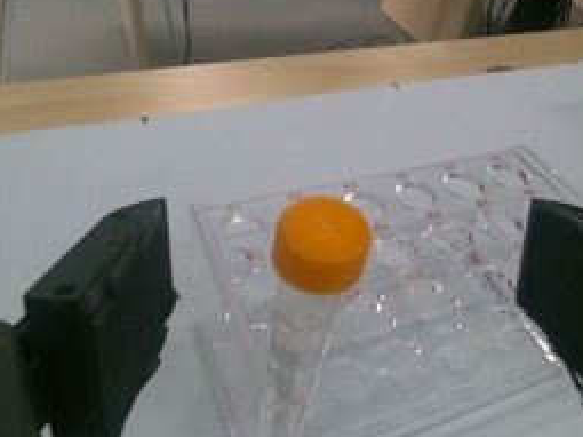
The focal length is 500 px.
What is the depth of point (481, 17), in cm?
176.7
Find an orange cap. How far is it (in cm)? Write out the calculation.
Pixel: (321, 250)
Endpoints: (313, 291), (330, 198)
Span in pixels = sqrt((330 - 313)^2 + (291 - 198)^2) = 95 px
Physical span: about 2.1 cm
Depth = focal length * physical span / span in pixels = 500 * 2.1 / 95 = 11.1 cm
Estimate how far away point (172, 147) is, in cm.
31.7
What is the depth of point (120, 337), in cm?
7.3
